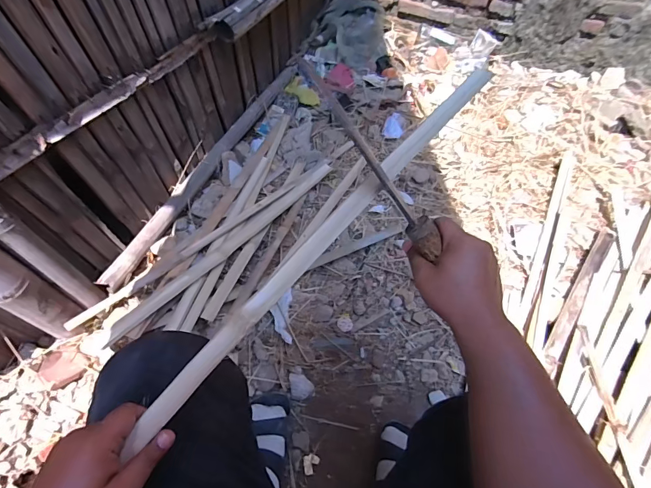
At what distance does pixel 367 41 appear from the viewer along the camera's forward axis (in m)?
1.40

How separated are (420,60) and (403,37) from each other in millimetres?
143

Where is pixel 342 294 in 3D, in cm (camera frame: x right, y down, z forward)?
(4.1, 12.4, 89.9)

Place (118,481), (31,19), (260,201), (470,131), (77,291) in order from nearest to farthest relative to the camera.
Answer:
(118,481), (31,19), (77,291), (260,201), (470,131)

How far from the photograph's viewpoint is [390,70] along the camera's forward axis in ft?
4.41

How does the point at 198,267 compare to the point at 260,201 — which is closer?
the point at 198,267

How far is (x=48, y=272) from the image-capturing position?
68.6 cm

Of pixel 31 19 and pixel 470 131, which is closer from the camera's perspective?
pixel 31 19

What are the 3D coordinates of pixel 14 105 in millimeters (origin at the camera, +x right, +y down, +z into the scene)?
(-504, -225, 593)

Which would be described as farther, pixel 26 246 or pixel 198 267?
pixel 198 267

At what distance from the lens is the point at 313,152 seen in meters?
1.13

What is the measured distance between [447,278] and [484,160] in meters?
0.86

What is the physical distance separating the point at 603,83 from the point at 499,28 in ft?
1.35

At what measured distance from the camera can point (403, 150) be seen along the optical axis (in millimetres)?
429

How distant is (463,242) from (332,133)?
2.825 feet

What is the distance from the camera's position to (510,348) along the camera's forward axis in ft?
1.14

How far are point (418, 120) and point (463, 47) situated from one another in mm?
466

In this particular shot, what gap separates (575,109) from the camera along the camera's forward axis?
1231 millimetres

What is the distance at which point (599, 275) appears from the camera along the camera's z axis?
88.7 cm

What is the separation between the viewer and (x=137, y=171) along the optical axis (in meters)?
0.84

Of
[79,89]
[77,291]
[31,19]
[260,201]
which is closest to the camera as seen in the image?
[31,19]

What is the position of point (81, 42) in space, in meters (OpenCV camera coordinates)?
(-0.434, -0.358, 0.654)

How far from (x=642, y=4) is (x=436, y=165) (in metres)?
0.88
